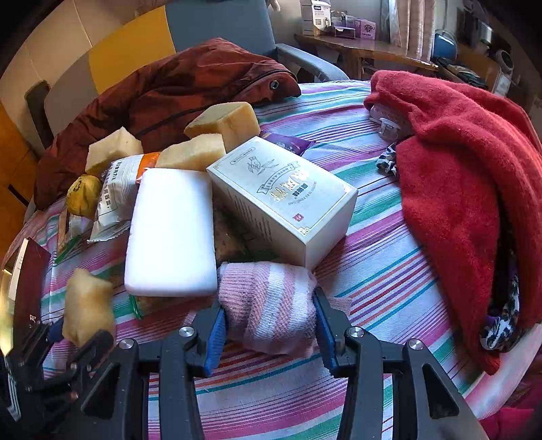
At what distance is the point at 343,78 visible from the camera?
362 mm

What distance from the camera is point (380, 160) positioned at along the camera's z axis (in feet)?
0.60

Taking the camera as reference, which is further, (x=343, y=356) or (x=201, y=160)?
(x=201, y=160)

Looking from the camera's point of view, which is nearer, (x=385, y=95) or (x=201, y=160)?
(x=201, y=160)

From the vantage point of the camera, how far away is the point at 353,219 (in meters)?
0.16

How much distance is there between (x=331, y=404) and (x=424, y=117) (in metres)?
0.27

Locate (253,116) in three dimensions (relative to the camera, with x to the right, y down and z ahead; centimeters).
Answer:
(-1.7, -12.4, 18.8)

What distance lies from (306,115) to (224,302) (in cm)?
25.3

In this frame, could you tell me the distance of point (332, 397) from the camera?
0.320 ft

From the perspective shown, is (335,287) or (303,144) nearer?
(335,287)

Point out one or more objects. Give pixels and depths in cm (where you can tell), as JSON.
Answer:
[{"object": "white foam slab", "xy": [171, 230], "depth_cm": 11.9}, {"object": "red towel", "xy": [464, 190]}, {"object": "rust jacket", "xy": [169, 88], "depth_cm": 22.4}, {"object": "snack packet", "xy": [115, 193], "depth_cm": 13.9}, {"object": "cream carton", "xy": [285, 200], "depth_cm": 11.7}, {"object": "rolled pink striped cloth", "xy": [268, 301], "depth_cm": 9.7}]

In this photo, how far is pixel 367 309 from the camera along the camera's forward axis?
0.408 feet

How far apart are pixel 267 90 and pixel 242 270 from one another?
9.77 inches

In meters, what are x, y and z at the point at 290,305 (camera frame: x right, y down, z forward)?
(0.010, 0.033, 0.096)

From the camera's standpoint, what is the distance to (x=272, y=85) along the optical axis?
0.750ft

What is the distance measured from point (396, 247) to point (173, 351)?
162mm

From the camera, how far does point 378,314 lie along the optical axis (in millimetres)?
121

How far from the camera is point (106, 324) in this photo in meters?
0.12
